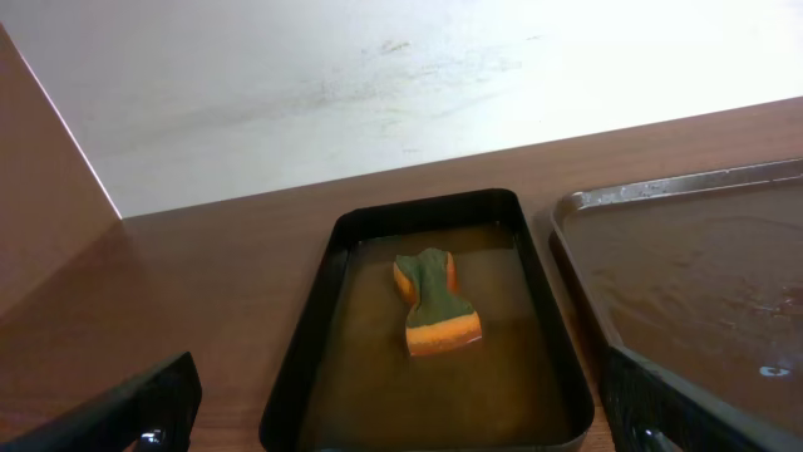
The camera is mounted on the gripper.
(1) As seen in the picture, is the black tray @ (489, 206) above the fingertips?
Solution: Yes.
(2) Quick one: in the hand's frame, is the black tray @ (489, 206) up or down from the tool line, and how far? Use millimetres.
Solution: 96 down
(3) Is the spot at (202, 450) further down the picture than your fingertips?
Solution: Yes.
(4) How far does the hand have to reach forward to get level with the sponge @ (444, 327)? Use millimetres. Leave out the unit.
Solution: 164
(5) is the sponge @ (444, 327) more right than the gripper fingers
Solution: Yes.
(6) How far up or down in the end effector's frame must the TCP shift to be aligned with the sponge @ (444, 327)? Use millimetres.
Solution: 124 down
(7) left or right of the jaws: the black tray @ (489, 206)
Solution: right
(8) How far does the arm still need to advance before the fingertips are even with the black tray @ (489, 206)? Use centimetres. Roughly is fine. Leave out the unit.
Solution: 32
